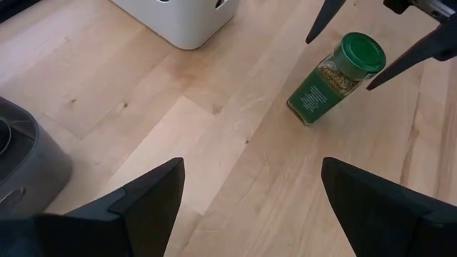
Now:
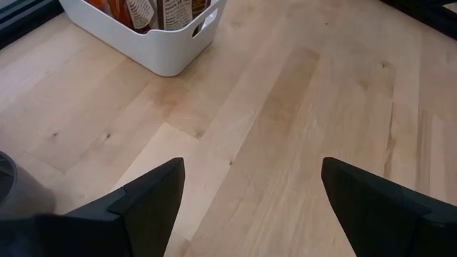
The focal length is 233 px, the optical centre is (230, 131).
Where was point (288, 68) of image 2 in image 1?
[311, 48]
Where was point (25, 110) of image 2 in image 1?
[44, 74]
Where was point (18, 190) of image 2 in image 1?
[40, 150]
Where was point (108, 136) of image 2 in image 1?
[125, 106]
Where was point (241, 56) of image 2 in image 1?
[263, 33]
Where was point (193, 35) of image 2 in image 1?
[216, 6]
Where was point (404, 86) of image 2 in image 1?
[433, 75]
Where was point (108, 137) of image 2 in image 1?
[125, 107]
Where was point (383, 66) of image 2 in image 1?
hidden
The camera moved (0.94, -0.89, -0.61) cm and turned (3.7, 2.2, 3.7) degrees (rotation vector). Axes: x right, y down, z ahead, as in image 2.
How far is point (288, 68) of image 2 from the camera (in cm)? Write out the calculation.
Same point in image 1: (311, 48)
Lens distortion: small
With the camera's turn undone = (311, 48) rotated by (-3.7, -2.2, -3.7) degrees = (295, 61)
Shift in x = 295 - 288 = 7 px, too small to triangulate
Estimated depth ≈ 36.2 cm
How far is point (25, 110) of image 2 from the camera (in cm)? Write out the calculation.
Same point in image 1: (44, 74)
Lens distortion: small
With the camera's turn undone = (44, 74) rotated by (-3.7, -2.2, -3.7) degrees = (28, 101)
Shift in y = 101 - 110 = -9 px, too small to triangulate
Estimated depth ≈ 24.1 cm
